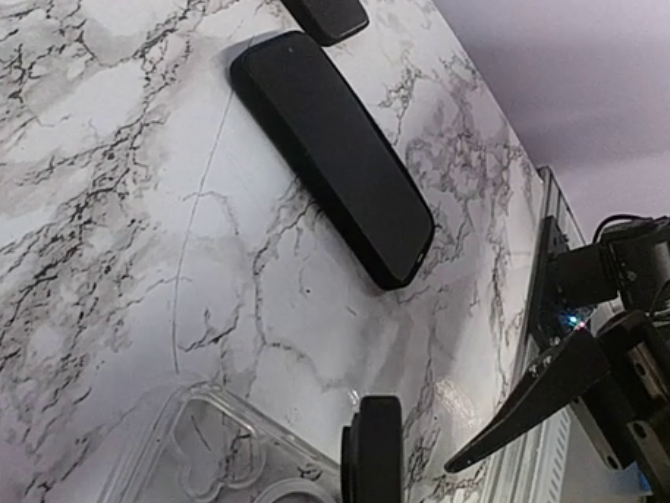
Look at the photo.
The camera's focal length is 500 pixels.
Verify: pixel (9, 414) has smaller depth from the camera than pixel (25, 69). -> Yes.
I'd like the distance from the camera to pixel (257, 103). -> Approximately 233 mm.
How much distance separates the camera from pixel (107, 340)? -> Approximately 153 mm.
Estimate the camera's range to pixel (367, 283). -> Approximately 261 mm.
